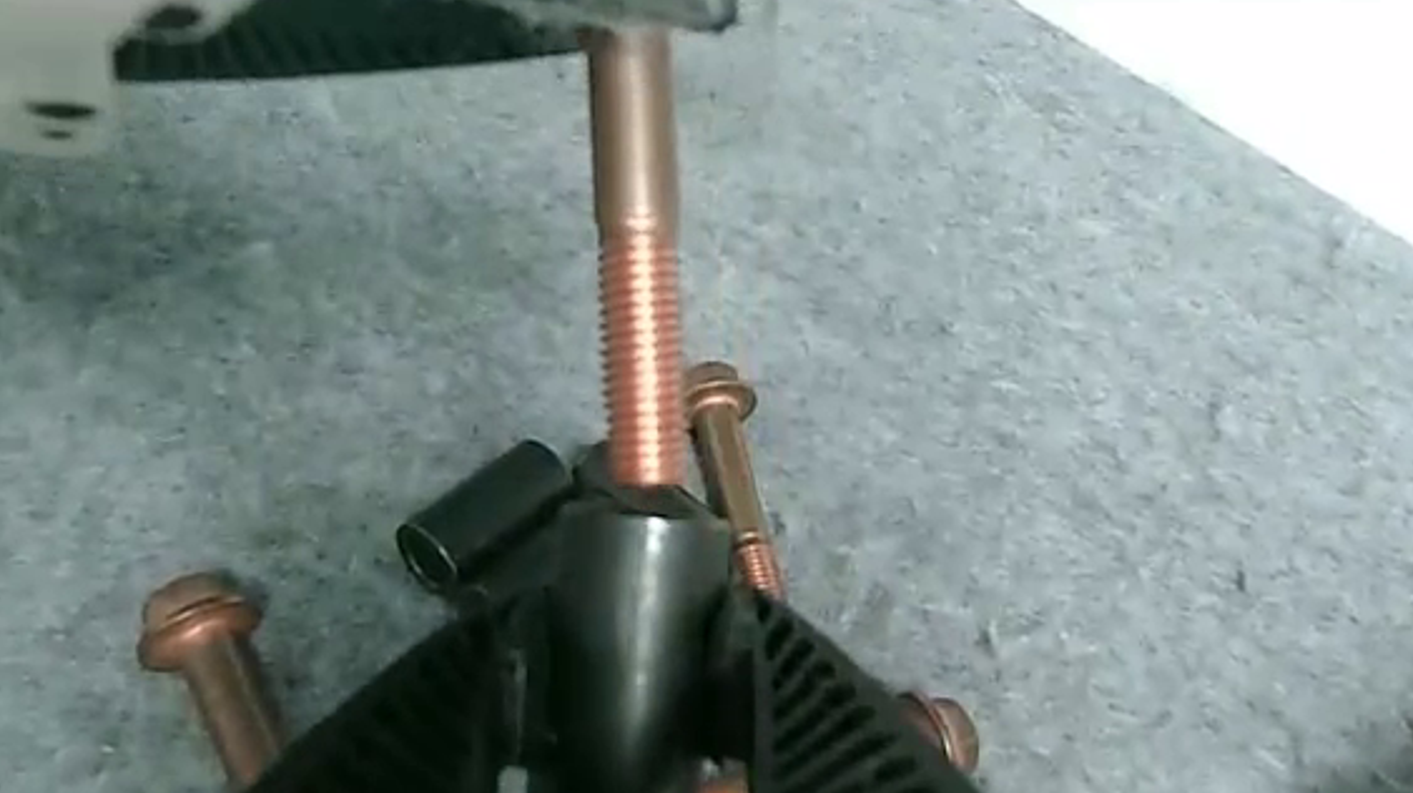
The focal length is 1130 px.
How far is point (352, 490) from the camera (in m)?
0.232
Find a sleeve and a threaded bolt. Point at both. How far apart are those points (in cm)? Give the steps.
Sleeve: at (603, 739), depth ≈ 11.7 cm
Threaded bolt: at (636, 282), depth ≈ 12.1 cm
Offset in the image plane ≈ 4.8 cm
Depth offset = 12.1 - 11.7 = 0.4 cm
Total distance = √(offset in the image plane² + depth offset²) = √(4.8² + 0.4²) = 4.8 cm
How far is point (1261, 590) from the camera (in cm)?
27.3
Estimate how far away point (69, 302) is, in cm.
24.8
